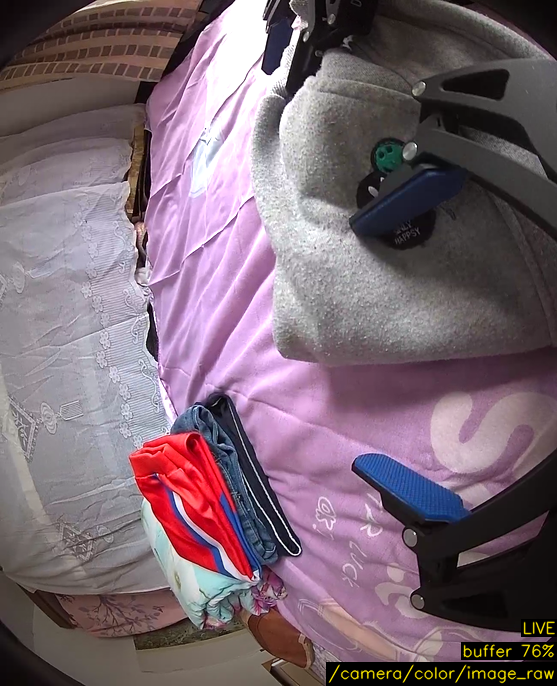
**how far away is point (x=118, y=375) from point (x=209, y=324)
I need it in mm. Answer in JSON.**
{"result_mm": 518}

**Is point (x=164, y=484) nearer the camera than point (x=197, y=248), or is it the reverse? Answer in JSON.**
{"result": "point (x=164, y=484)"}

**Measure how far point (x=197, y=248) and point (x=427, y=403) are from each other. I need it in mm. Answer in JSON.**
{"result_mm": 416}

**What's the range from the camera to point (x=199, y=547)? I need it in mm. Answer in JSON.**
{"result_mm": 299}

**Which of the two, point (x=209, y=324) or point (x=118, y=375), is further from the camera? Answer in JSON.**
{"result": "point (x=118, y=375)"}

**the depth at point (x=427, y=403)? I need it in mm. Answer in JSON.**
{"result_mm": 122}

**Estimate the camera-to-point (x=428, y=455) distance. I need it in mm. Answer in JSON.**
{"result_mm": 120}

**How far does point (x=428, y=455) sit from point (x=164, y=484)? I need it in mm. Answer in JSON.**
{"result_mm": 335}

